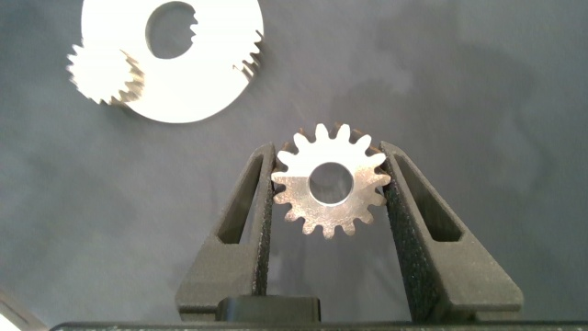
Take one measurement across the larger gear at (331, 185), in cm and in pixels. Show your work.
Actual size: about 3.5 cm
Opposite edges: (331, 139), (331, 237)
Size in the image = 237 - 139 = 98 px
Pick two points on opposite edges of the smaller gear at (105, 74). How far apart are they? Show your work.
Actual size: about 3.8 cm
Opposite edges: (103, 100), (108, 47)
Size in the image = sqrt((108 - 103)^2 + (100 - 47)^2) = 53 px
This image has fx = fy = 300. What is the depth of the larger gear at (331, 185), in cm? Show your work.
Distance = focal length * actual size / size in the image = 300 * 3.5 / 98 = 10.7 cm
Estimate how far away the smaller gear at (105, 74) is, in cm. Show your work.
Distance = focal length * actual size / size in the image = 300 * 3.8 / 53 = 21.5 cm
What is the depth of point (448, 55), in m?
0.229
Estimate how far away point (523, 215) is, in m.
0.233
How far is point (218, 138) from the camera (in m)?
0.243
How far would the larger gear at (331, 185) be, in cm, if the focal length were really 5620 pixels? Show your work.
Distance = focal length * actual size / size in the image = 5620 * 3.5 / 98 = 200.7 cm
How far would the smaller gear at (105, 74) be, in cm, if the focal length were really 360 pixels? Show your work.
Distance = focal length * actual size / size in the image = 360 * 3.8 / 53 = 25.8 cm
